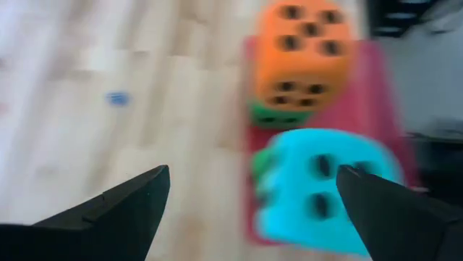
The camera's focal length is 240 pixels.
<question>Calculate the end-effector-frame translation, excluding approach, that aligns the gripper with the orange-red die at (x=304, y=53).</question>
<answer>The offset is 4.5 cm right and 5.1 cm up.</answer>
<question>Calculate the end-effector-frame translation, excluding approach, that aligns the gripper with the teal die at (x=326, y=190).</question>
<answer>The offset is 4.9 cm right and 2.9 cm down.</answer>
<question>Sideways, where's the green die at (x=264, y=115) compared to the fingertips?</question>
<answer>Looks like 2.6 cm right.</answer>
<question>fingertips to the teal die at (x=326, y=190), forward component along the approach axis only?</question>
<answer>3.0 cm or so.</answer>
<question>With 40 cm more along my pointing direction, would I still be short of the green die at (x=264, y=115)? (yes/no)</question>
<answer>no</answer>
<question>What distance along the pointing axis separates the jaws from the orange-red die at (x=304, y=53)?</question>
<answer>Around 9.7 cm to go.</answer>
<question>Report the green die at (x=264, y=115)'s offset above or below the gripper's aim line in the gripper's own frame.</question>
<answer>In the tool frame, the vertical correction needed to align with the green die at (x=264, y=115) is 2.2 cm down.</answer>
